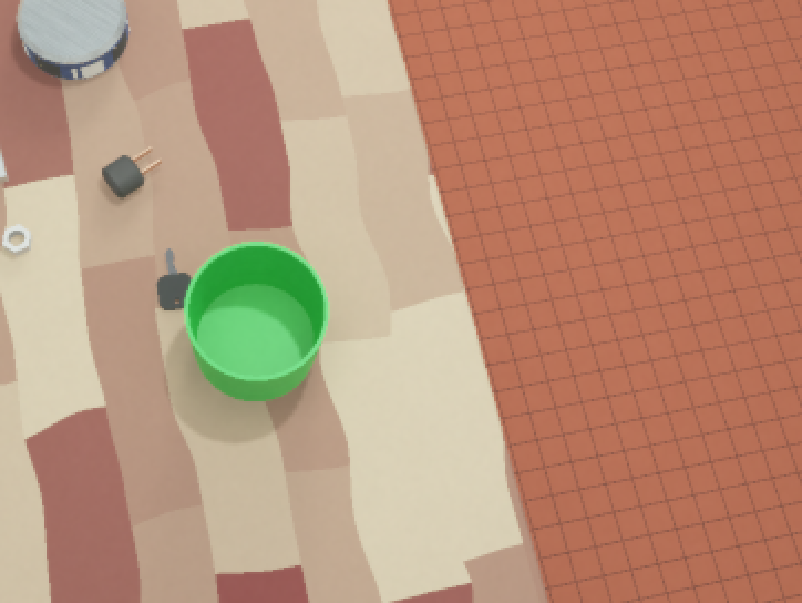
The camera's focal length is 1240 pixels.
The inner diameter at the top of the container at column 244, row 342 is 9.3 cm.
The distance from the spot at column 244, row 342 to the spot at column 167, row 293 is 6.8 cm.
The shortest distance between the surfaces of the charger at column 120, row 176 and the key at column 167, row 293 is 5.2 cm.
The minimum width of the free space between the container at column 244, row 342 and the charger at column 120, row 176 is 10.1 cm.
